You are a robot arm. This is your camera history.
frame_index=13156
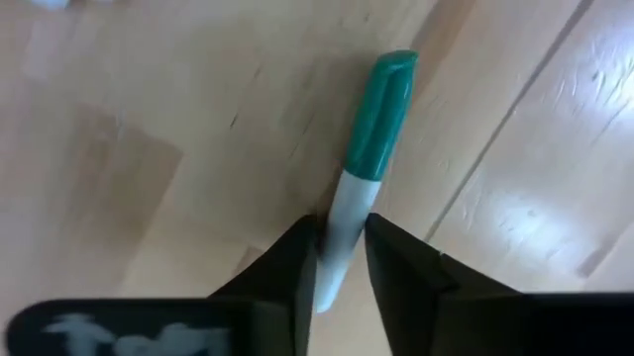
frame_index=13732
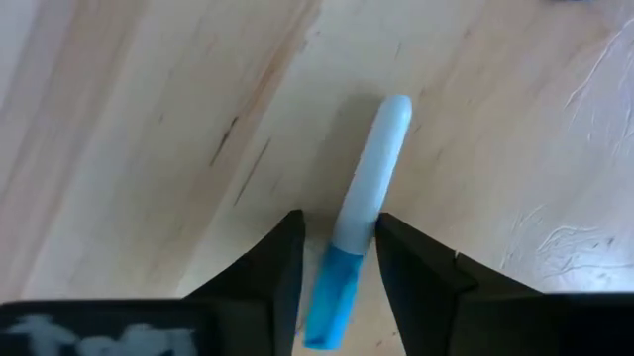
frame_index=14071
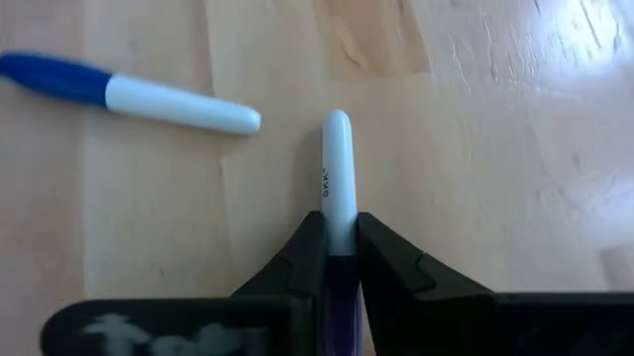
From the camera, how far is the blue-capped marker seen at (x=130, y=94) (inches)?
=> 3.6
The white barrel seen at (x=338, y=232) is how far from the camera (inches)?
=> 3.5
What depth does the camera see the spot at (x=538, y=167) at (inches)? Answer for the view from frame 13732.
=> 3.9
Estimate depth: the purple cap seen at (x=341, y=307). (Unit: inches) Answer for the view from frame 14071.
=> 3.4
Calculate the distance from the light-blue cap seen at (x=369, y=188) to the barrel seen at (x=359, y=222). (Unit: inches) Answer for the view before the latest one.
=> 0.4
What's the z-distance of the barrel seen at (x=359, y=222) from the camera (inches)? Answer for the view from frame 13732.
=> 3.5
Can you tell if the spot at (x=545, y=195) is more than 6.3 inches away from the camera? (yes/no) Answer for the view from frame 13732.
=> no
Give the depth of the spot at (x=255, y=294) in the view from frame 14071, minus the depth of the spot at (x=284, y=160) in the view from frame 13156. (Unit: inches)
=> -1.5
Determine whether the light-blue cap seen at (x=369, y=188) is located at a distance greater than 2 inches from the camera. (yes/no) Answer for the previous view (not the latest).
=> yes
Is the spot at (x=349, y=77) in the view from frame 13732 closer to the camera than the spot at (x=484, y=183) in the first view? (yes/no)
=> yes
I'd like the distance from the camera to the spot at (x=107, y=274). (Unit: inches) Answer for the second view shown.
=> 3.7
